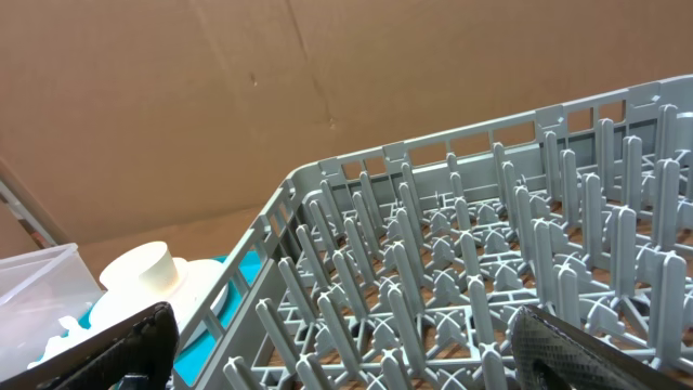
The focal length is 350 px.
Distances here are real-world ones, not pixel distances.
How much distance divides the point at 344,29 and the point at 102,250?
720 millimetres

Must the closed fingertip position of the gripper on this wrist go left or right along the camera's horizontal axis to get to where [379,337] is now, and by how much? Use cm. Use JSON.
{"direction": "right", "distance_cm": 3.0}

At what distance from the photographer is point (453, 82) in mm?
532

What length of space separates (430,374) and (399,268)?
82 millimetres

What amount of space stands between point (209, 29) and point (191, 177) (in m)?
0.292

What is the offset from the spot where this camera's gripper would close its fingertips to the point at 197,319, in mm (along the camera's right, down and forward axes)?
(-114, 64, 179)

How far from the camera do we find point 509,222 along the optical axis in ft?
1.256

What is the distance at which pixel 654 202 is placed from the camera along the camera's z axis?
0.292 meters

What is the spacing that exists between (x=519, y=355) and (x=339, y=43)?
524 mm

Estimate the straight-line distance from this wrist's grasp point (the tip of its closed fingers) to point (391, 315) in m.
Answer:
0.243

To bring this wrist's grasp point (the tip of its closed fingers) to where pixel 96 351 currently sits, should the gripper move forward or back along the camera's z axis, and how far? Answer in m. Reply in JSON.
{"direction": "back", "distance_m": 0.028}

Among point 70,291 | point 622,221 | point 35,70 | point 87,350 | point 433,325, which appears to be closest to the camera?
point 87,350

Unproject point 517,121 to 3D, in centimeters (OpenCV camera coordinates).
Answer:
(20.7, -8.5, 41.6)

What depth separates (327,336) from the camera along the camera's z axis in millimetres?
323

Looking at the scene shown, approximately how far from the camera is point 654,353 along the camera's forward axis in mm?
223

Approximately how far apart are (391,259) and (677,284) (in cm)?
24.0

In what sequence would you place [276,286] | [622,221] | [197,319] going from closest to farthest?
1. [622,221]
2. [197,319]
3. [276,286]

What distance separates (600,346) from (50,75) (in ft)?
2.910

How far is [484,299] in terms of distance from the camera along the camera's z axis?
0.222 m

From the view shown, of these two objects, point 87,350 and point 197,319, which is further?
point 197,319

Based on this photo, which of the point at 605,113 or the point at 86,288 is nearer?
the point at 605,113

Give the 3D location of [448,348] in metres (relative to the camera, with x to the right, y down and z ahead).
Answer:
(0.085, 0.125, 0.283)

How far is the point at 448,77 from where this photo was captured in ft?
1.739

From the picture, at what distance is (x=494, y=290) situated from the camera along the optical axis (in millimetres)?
314

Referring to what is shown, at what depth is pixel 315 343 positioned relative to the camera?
0.329m

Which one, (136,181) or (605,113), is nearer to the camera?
(605,113)

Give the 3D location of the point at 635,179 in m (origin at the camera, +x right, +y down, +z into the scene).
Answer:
(0.285, -0.014, 0.340)
